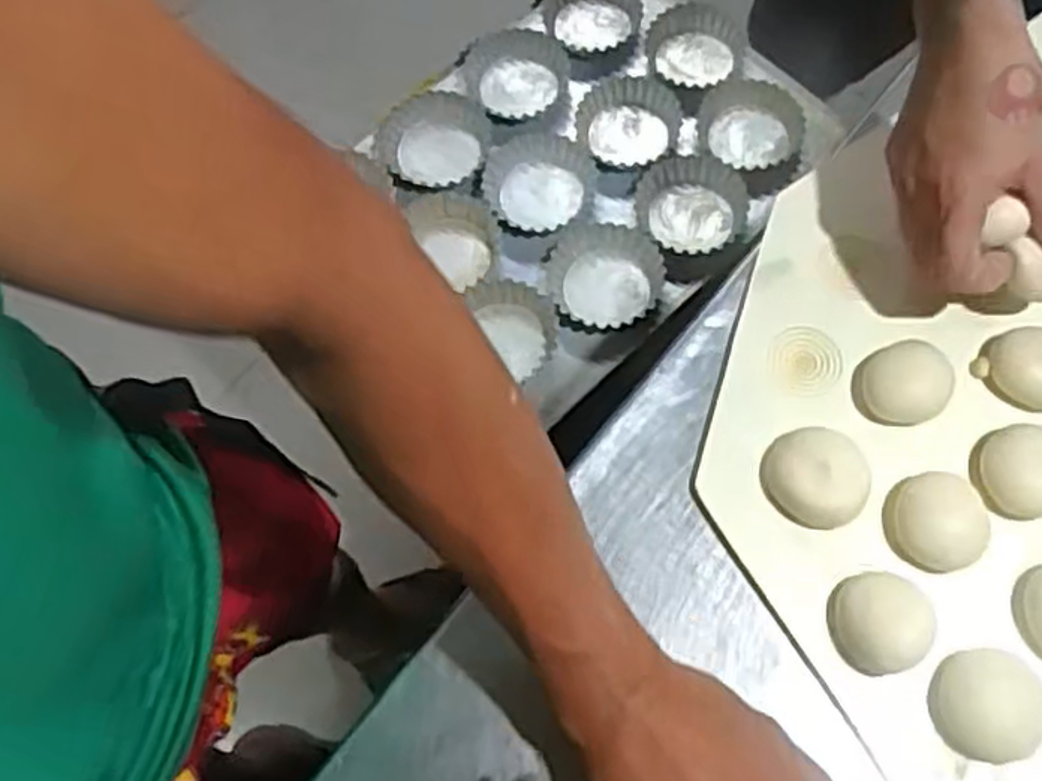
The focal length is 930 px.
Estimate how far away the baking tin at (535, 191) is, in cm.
85.5
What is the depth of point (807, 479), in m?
0.483
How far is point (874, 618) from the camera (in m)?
0.453
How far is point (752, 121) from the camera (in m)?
0.867
